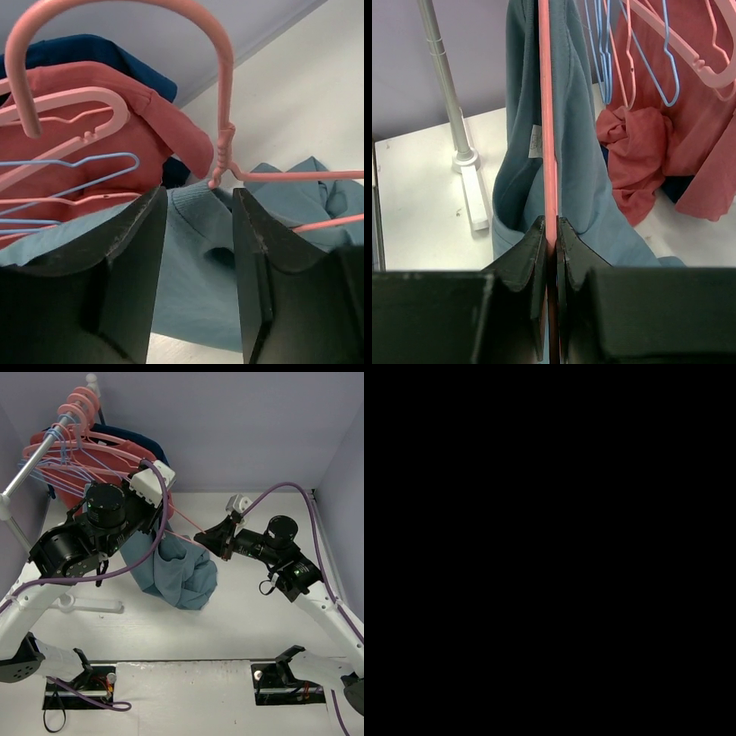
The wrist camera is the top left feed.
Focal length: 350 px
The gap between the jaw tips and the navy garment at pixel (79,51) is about 339 millimeters.
